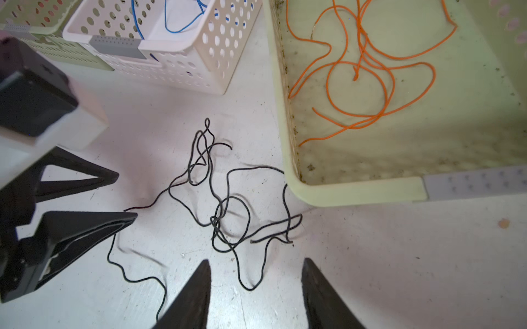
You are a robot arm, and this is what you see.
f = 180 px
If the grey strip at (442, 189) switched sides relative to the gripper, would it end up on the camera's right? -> no
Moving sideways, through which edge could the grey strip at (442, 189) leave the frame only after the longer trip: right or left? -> left
